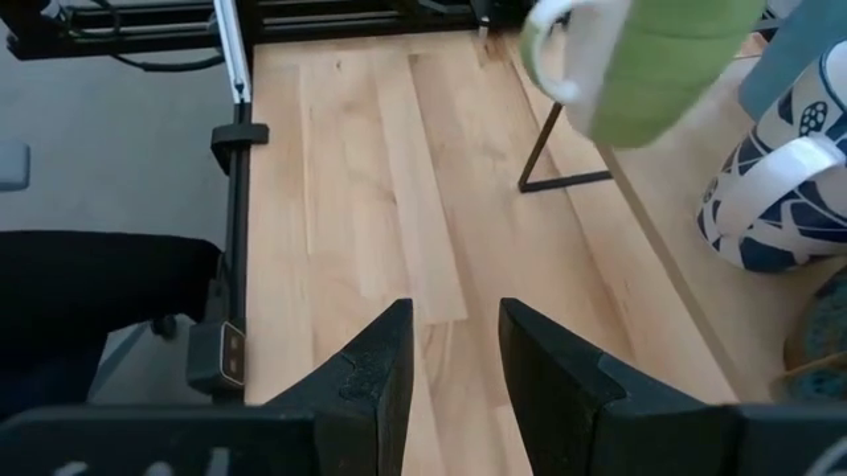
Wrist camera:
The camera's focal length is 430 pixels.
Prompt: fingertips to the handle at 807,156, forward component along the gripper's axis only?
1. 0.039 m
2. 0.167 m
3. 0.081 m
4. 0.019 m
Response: 3.

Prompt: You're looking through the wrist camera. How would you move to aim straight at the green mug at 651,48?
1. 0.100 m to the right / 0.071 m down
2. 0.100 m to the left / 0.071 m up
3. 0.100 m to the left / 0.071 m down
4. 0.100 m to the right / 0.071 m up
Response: 4.

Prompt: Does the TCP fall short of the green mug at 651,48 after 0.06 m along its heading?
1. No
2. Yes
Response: 2.

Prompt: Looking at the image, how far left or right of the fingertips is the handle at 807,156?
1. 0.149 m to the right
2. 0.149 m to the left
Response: 1.

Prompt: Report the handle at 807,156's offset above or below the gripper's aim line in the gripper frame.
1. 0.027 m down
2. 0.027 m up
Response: 2.

